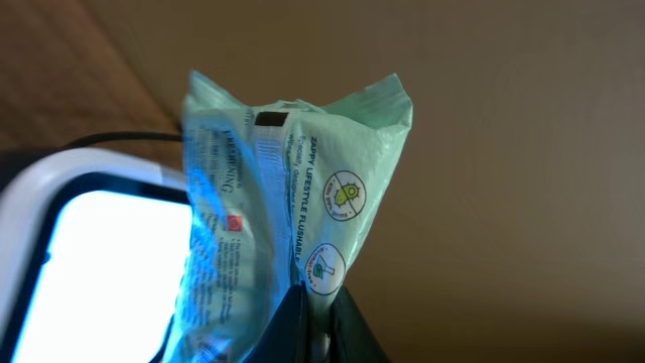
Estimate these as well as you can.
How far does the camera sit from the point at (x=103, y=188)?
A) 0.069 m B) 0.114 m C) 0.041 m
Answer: B
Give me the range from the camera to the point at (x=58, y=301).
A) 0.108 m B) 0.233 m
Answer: A
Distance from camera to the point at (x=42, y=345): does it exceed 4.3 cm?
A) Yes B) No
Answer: A
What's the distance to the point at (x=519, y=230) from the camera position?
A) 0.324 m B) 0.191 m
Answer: A
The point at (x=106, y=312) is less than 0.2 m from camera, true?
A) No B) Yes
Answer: B
